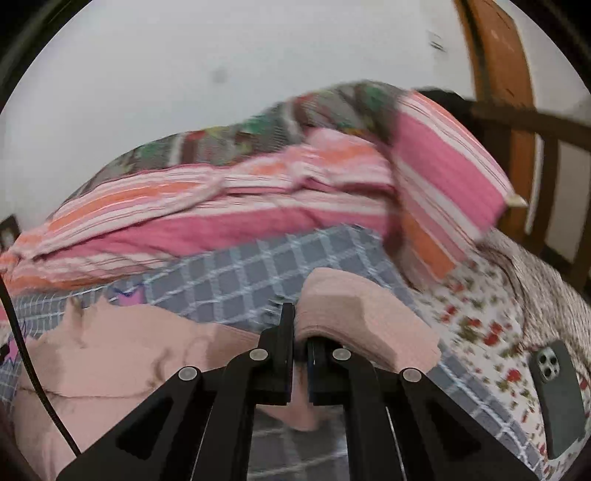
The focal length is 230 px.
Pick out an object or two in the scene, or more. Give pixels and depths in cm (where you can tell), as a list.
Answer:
- dark phone [558,396]
- floral bedsheet [480,315]: 22.1 cm

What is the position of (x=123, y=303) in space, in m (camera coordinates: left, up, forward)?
(0.303, -0.088, 0.298)

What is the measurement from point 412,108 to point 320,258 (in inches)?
10.83

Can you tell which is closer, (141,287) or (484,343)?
(484,343)

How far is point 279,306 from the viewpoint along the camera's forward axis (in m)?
0.277

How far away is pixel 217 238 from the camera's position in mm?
340

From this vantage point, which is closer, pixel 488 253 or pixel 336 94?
pixel 488 253

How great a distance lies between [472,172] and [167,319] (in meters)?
0.458

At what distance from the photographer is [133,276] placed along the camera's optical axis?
1.062 feet

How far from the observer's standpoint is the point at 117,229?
31.6cm

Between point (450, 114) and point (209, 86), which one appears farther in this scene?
point (209, 86)

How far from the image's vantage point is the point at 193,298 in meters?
0.294

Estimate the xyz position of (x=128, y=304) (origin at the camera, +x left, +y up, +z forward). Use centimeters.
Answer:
(28.9, -8.7, 29.7)

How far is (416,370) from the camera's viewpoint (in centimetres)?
6.4

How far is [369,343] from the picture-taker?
88 millimetres

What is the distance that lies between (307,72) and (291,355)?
59.9 cm

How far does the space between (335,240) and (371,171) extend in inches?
5.30

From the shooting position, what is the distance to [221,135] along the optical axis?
451mm
